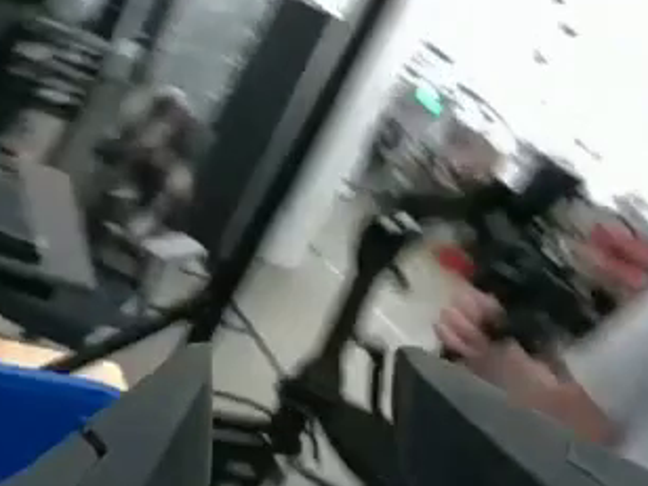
Which is the far one, point (371, 5) or point (99, 203)?

Point (99, 203) is the more distant one.

In terms of distance to the camera, which is greater: point (190, 409) or point (24, 83)?

The more distant is point (24, 83).

Is it point (186, 339) or point (432, 478) that's closer to the camera?

Should be point (432, 478).

Compute the depth of point (562, 461) in camera coordinates.

I'd say 2.7 inches.

Point (562, 461) to point (432, 478), how far?

It's about 1.0 inches.

How far would I have to move to get from point (99, 203) to point (24, 83) in a straight line?

Best guess: 66.5 inches.

